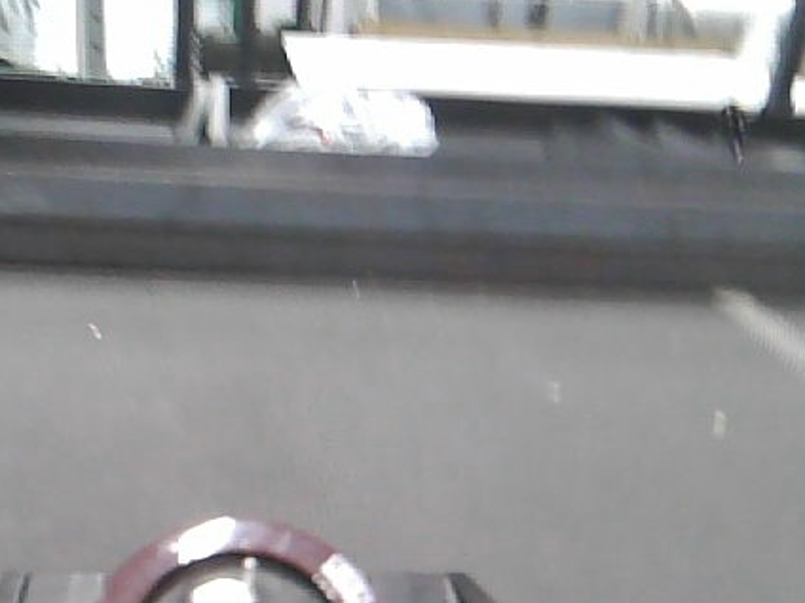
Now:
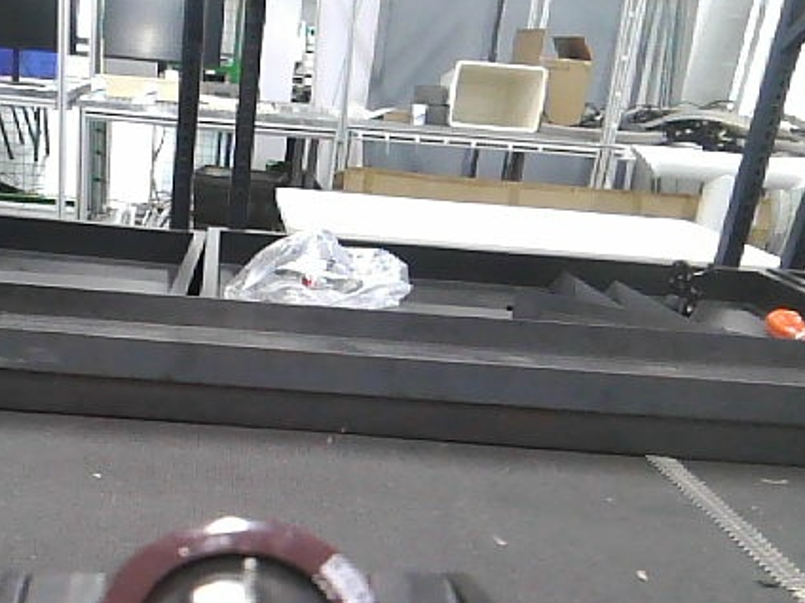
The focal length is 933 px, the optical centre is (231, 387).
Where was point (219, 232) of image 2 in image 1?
[226, 87]
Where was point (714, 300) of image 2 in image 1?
[764, 140]
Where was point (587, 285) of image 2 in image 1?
[626, 125]
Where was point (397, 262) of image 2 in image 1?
[421, 109]
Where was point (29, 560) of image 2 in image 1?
[21, 424]
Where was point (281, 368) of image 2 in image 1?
[300, 207]
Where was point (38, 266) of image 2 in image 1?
[31, 126]
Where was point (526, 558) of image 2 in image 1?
[586, 405]
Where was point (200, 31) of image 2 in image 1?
out of view
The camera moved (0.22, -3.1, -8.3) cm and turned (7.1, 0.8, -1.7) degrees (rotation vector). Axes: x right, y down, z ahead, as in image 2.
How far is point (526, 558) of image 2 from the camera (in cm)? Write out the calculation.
Same point in image 1: (586, 405)
Lens distortion: small
Corrected for the turn = (586, 405) rotated by (-7.1, -0.8, 1.7) degrees = (572, 532)
Parallax in x = 572 - 526 = 46 px
Pixels from centre = 572 - 231 = 341 px
Depth = (focal length × move right - pixels from centre × move ahead) / parallax = (933 × 0.22 - 341 × (-8.3)) / 46 = (205.26 - (-2830.3)) / 46 = 3035.56 / 46 = 66.0 cm
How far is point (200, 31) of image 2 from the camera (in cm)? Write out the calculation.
Same point in image 1: out of view, so can't triangulate
Estimated depth ≈ 159.1 cm
